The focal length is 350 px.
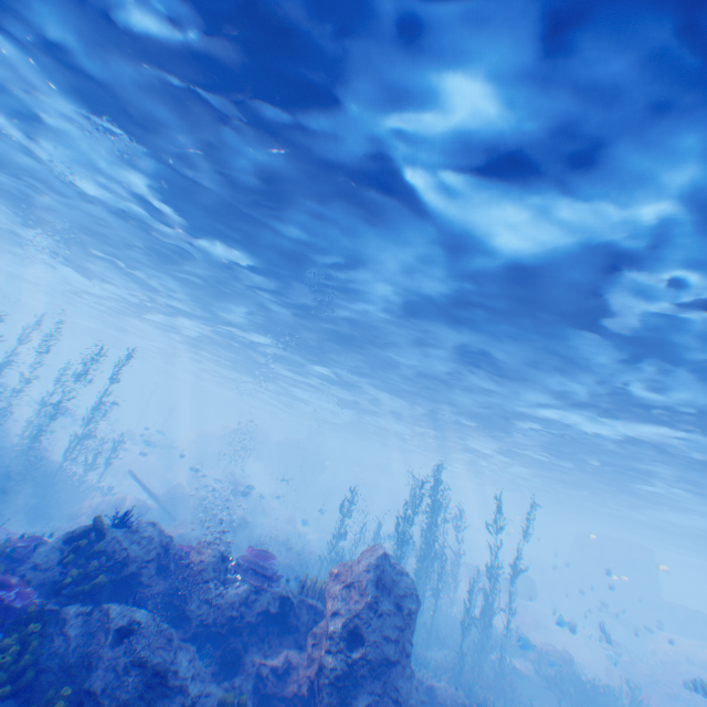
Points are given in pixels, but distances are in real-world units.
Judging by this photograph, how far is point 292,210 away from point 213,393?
60.7m

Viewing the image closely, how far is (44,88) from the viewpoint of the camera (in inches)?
389

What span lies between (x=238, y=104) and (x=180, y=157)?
337 centimetres

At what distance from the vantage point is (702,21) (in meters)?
4.66

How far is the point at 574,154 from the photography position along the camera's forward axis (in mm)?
6676

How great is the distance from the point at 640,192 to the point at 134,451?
4325 cm

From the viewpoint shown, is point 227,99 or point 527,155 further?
point 227,99

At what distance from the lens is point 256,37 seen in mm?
6734

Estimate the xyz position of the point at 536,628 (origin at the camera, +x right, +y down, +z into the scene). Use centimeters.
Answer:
(1375, 2064, 2658)

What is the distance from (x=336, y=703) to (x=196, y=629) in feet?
11.4

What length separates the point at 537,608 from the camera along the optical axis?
2909 centimetres

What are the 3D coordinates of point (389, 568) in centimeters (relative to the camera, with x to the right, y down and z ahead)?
(85, 506, 832)

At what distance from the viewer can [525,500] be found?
171ft

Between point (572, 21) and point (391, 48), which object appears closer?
point (572, 21)

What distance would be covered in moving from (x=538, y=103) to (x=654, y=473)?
24.4 metres

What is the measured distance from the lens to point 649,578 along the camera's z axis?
37.5 m

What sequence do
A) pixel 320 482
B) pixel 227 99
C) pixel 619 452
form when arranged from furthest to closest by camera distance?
pixel 320 482
pixel 619 452
pixel 227 99

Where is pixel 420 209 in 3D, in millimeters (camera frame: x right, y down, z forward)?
(1733, -3737, 9164)

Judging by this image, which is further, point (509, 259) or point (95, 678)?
point (509, 259)

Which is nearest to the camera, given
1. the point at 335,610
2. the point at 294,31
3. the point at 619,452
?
the point at 294,31

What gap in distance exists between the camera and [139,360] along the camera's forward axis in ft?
192

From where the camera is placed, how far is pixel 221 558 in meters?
9.02

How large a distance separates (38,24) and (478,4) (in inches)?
387
